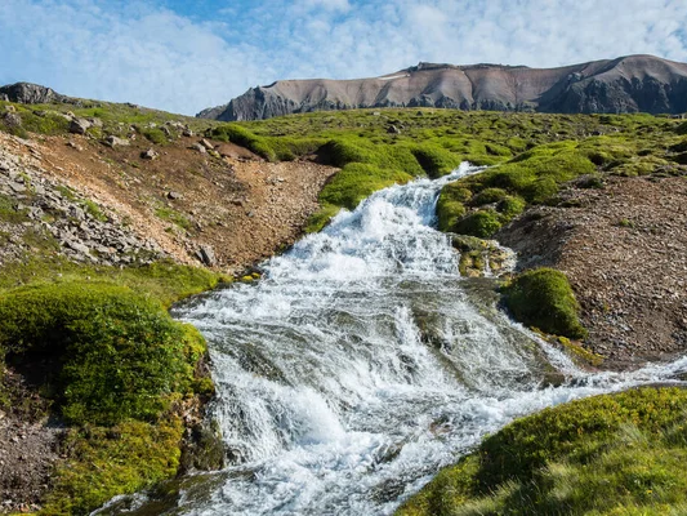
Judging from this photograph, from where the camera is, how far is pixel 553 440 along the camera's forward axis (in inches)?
351

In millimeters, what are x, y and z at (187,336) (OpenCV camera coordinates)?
(-4861, 2434, 14995)

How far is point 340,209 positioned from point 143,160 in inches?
625

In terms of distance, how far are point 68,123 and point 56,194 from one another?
12.5 m

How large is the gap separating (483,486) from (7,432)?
10553 mm

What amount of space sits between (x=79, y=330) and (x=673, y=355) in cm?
2098

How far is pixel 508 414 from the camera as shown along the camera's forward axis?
13659mm

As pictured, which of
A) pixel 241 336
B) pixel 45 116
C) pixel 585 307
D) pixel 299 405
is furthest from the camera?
pixel 45 116

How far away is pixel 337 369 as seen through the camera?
1638 cm

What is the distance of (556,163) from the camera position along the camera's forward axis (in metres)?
45.2

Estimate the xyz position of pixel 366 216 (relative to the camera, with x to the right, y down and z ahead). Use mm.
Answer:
(1840, -3302, 37301)

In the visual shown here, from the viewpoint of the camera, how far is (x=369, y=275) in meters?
28.4

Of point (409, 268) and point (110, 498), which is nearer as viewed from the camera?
point (110, 498)

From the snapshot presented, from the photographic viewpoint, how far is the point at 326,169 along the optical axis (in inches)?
2028

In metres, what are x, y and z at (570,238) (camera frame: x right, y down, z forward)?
(13.51, -1.19, 27.75)

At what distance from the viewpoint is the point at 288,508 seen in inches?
399

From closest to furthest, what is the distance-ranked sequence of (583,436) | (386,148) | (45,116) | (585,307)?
(583,436), (585,307), (45,116), (386,148)

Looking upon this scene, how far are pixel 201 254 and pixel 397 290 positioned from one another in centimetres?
1208

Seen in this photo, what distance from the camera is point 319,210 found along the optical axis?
40385 mm

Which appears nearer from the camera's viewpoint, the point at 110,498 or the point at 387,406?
the point at 110,498

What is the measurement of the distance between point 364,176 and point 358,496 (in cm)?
4082

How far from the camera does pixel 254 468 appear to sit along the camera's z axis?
1209 cm

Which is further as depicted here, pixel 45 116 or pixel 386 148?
pixel 386 148
